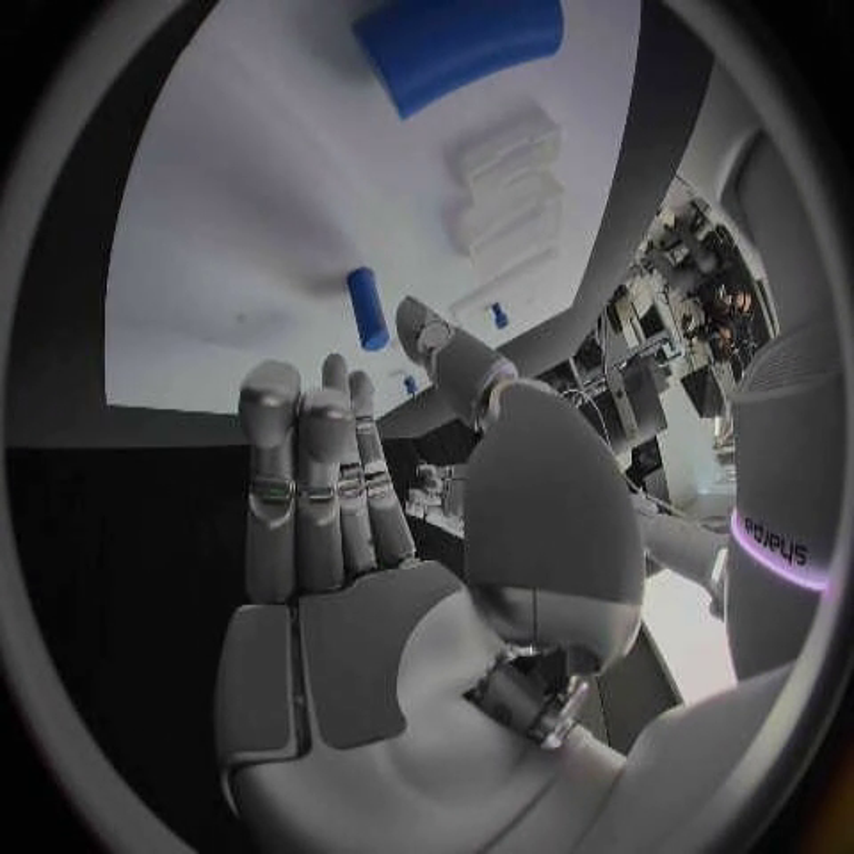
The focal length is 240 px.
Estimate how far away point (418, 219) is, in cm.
12.0
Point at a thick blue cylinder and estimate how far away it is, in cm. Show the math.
Pixel: (363, 285)
Endpoints: (357, 271), (377, 350)
Span in pixels = √((377 - 357)² + (350 - 271)²) = 81 px
True span ≈ 4.3 cm
Depth = focal length · true span / span in pixels = 240 · 4.3 / 81 = 12.7 cm
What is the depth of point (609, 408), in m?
1.05
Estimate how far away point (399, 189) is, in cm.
9.9
